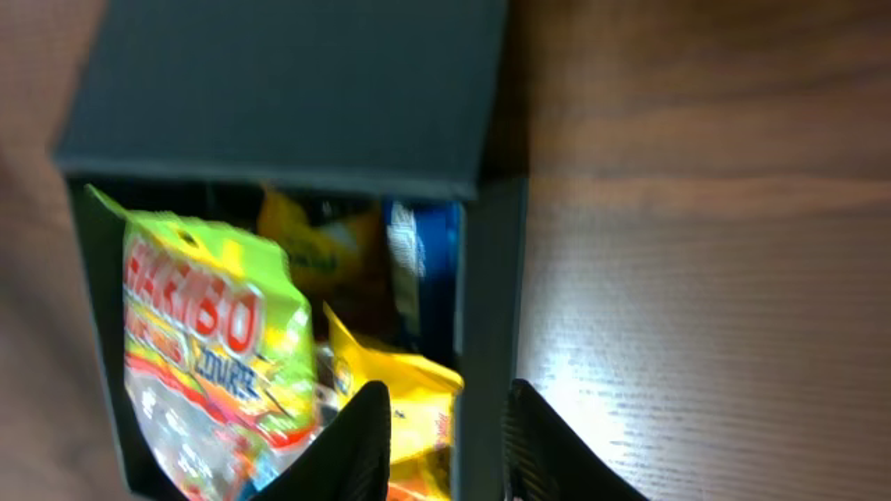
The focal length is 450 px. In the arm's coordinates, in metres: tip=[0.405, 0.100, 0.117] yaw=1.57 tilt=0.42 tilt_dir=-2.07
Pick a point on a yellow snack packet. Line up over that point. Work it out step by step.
Yellow snack packet: at (425, 384)
Where the gripper would land: (542, 265)
Offset right in the image ≈ -0.025 m
Offset up in the image ≈ -0.026 m
Image right, in the arm's axes = (cos(yaw), sin(yaw)) = (cos(1.57), sin(1.57)) = (0.001, 1.000)
Image up, in the arm's axes = (-sin(yaw), cos(yaw)) = (-1.000, 0.001)
Move = offset right * image right + offset up * image up = -0.025 * (0.001, 1.000) + (-0.026) * (-1.000, 0.001) = (0.026, -0.025) m
Target = tip + move = (0.405, 0.100) + (0.026, -0.025) = (0.431, 0.075) m
Length of the move = sqrt(0.026^2 + (-0.025)^2) = 0.036 m
Lined up before the move (within 0.02 m)? 0.036 >= 0.02, so no
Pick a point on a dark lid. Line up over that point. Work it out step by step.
Dark lid: at (323, 95)
Where the gripper would land: (542, 265)
Offset right in the image ≈ -0.066 m
Offset up in the image ≈ 0.071 m
Image right, in the arm's axes = (cos(yaw), sin(yaw)) = (cos(1.57), sin(1.57)) = (0.001, 1.000)
Image up, in the arm's axes = (-sin(yaw), cos(yaw)) = (-1.000, 0.001)
Move = offset right * image right + offset up * image up = -0.066 * (0.001, 1.000) + 0.071 * (-1.000, 0.001) = (-0.071, -0.066) m
Target = tip + move = (0.405, 0.100) + (-0.071, -0.066) = (0.334, 0.034) m
Length of the move = sqrt((-0.071)^2 + (-0.066)^2) = 0.097 m
Lined up before the move (within 0.02 m)? 0.097 >= 0.02, so no
